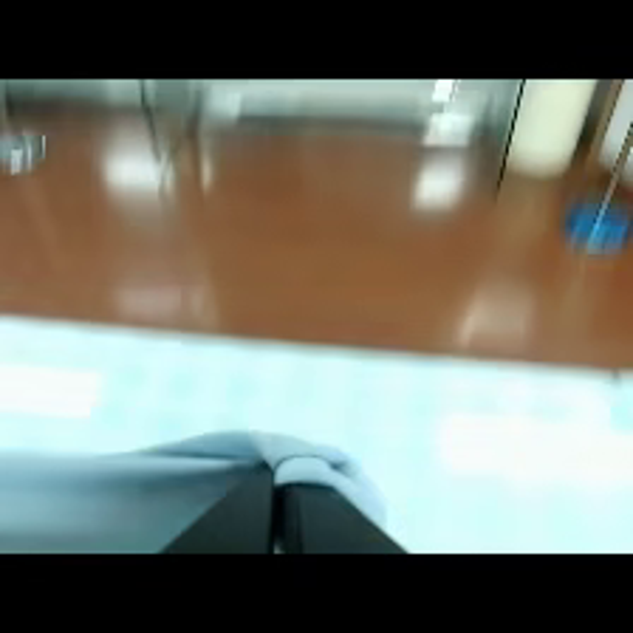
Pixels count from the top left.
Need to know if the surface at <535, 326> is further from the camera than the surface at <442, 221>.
No.
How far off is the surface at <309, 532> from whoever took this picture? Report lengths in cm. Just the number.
14.2
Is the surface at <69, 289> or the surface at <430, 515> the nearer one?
surface at <430, 515>
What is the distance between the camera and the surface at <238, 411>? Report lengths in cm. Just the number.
83.2
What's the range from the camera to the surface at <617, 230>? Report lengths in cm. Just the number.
108.5
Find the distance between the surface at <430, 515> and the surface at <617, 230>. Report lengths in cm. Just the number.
66.6
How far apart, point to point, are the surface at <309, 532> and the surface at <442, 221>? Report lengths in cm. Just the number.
105.5
